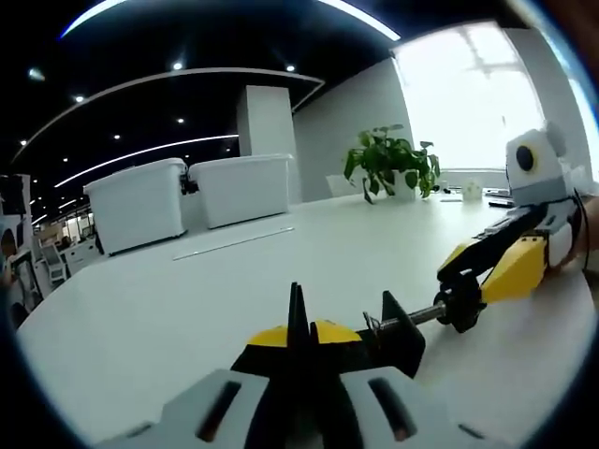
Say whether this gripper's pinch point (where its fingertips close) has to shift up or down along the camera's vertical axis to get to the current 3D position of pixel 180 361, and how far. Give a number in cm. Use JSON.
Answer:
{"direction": "down", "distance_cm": 4.7}

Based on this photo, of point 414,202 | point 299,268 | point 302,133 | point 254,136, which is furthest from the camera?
point 302,133

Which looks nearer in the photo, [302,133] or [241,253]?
[241,253]

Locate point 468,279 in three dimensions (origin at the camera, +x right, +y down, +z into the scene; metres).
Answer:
(0.104, 0.033, 0.092)

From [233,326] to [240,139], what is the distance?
11.614 feet

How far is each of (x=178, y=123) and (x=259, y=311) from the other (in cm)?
490.6

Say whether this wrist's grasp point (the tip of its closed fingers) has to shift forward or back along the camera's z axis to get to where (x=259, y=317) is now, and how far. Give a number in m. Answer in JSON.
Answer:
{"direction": "forward", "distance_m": 0.033}

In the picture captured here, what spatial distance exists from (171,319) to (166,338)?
32 mm

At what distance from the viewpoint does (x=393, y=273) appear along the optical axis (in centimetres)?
20.0

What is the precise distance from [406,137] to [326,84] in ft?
6.54

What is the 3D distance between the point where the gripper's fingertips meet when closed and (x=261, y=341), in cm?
5.0

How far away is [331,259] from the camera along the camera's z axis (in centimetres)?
26.9

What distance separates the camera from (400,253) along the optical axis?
0.810 feet

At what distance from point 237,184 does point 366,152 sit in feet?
1.65

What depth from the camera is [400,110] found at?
207.4cm

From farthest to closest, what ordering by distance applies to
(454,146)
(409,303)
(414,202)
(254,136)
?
1. (254,136)
2. (454,146)
3. (414,202)
4. (409,303)

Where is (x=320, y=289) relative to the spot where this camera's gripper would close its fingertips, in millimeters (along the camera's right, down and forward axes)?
(17, 12, 69)

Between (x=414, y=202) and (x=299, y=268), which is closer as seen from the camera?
(x=299, y=268)

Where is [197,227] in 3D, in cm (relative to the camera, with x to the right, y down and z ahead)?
(-45.6, -0.2, 74.1)

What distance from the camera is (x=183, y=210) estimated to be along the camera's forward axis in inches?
28.24

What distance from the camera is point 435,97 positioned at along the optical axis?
159.0 cm

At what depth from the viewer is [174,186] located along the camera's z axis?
571 mm

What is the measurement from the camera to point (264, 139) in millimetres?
2747

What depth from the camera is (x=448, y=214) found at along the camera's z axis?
16.31 inches

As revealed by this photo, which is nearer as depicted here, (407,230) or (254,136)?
(407,230)

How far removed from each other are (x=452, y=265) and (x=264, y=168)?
2.336ft

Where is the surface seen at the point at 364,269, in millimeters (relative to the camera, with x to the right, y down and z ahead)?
(69, 49, 222)
